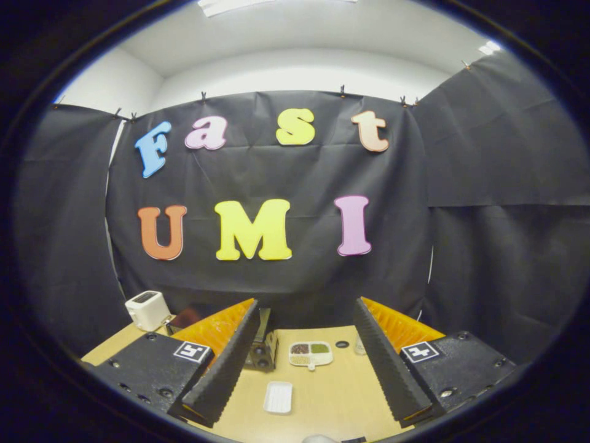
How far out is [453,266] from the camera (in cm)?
67.9

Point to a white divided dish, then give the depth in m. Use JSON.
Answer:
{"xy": [311, 354], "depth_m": 0.572}

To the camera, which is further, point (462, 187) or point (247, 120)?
point (247, 120)

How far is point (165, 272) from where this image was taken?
82.7 cm

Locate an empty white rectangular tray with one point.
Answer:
(278, 397)

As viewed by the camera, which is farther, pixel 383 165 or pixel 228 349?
pixel 383 165

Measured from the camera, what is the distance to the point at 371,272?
0.878 metres

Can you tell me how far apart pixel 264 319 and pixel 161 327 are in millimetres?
580

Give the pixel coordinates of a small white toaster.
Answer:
(147, 309)

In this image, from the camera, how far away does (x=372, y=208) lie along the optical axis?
87.3 centimetres

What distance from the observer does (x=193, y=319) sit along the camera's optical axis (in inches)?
21.57

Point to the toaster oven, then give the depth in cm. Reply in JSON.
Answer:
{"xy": [262, 351], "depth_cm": 44.2}

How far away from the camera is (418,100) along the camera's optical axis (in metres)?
0.808

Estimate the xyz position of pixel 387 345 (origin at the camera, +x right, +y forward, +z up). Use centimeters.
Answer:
(4.5, 7.2, -7.2)

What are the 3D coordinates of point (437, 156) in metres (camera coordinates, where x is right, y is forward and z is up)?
(0.707, 0.746, 0.382)

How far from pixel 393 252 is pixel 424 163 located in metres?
0.588

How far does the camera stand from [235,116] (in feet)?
2.894

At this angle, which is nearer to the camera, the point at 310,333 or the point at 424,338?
the point at 424,338

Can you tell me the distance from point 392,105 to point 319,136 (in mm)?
559

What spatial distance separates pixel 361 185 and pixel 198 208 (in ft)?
2.591

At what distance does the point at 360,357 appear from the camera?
0.522 metres

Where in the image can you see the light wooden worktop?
[329, 400]
